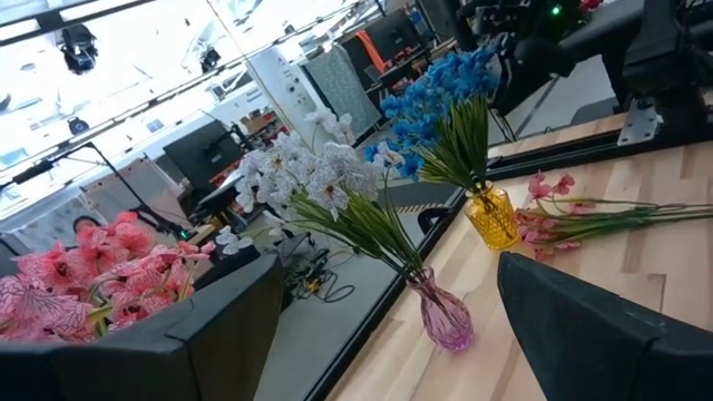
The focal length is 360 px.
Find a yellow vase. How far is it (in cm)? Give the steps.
Pixel: (488, 206)
Opposite edges: (476, 188), (511, 244)
Span in the image = sqrt((511 - 476)**2 + (244 - 188)**2) = 66 px
True span ~ 10.4 cm
Distance from the camera = focal length * true span / span in the image = 360 * 10.4 / 66 = 56.7 cm
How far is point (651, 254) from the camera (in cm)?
41.5
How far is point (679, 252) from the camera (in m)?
0.398
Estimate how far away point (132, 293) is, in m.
0.186
